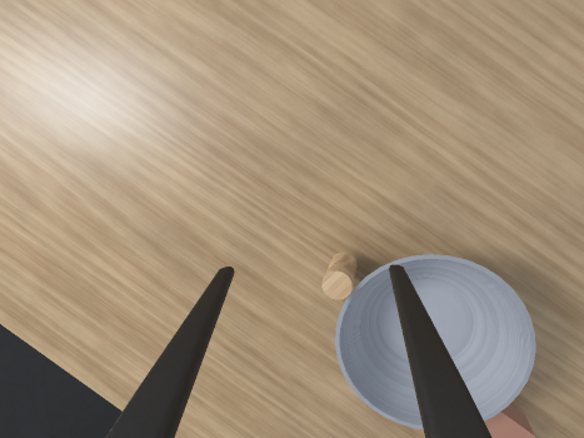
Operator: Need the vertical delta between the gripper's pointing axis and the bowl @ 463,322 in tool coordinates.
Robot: down: 0.110 m
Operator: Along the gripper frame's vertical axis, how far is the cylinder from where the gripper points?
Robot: down: 0.058 m
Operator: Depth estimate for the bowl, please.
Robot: 0.263 m
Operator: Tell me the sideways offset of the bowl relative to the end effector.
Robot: right: 0.108 m
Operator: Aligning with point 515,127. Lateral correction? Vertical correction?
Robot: right: 0.133 m, up: 0.027 m
